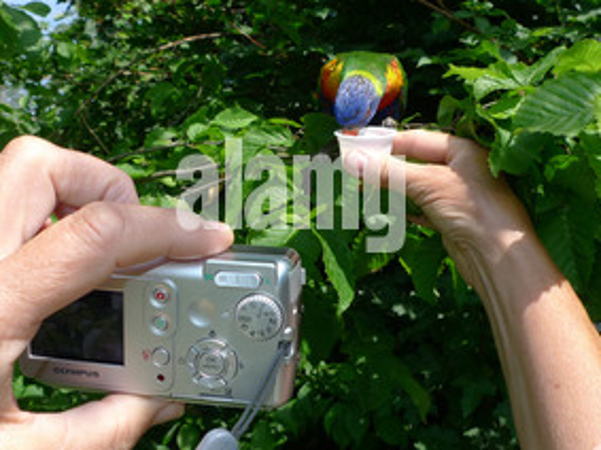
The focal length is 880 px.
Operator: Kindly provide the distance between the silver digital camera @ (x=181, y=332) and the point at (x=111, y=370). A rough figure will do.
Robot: ~27 millimeters.
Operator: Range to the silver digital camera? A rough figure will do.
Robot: ~289 millimeters.
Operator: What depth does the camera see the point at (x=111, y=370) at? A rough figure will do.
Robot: ~291 millimeters.
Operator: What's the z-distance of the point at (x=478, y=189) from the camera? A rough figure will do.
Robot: ~292 millimeters.
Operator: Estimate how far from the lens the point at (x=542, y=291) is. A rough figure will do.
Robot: ~274 millimeters.
